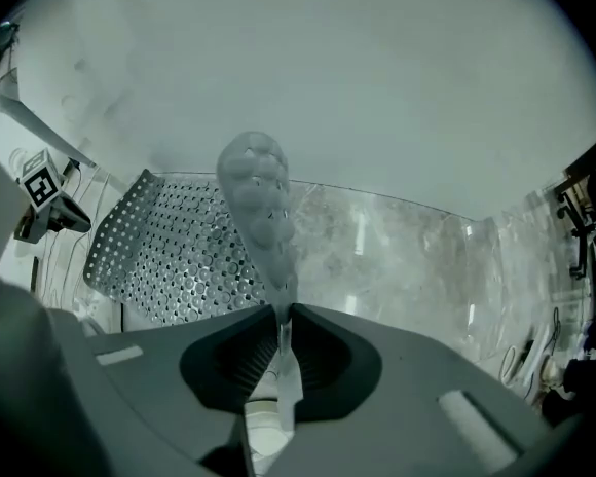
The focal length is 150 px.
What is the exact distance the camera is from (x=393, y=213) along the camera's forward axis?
276mm

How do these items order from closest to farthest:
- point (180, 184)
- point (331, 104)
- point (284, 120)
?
point (331, 104) → point (284, 120) → point (180, 184)

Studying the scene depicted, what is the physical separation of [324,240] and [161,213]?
391 millimetres

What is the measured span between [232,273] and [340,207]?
0.22m

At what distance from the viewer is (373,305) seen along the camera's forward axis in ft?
0.79

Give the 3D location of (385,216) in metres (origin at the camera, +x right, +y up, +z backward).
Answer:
(0.168, 0.040, -0.275)

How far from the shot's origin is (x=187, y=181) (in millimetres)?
322

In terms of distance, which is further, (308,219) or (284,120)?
(308,219)

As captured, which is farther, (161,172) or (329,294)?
(161,172)

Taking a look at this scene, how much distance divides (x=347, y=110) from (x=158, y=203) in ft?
1.51

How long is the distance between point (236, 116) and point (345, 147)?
0.17 m

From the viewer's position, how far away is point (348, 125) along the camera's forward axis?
17.0 cm

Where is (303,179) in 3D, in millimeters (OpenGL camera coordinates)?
(12, 116, -291)

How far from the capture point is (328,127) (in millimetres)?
179

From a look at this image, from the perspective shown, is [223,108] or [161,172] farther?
[161,172]

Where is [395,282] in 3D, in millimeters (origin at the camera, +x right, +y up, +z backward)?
(170, -77, -246)

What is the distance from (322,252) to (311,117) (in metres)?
0.21

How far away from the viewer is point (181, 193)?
31.3 cm

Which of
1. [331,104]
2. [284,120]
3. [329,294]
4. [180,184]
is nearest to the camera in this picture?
[331,104]

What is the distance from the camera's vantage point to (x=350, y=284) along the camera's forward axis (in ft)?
0.82

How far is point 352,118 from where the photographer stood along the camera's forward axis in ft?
0.52

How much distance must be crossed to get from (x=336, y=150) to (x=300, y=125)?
0.07m

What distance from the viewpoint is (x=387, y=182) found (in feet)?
0.81
